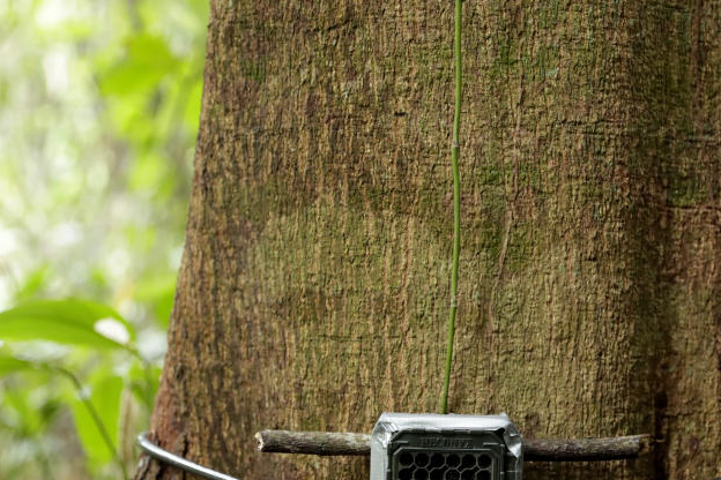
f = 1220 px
> Which is more close to camera, the green leaf located at column 46, row 324 or the wooden twig?
[1] the green leaf
[2] the wooden twig
2
> Whats the length of the wooden twig
[1] 478 mm
[2] 141 mm
[3] 259 mm
3
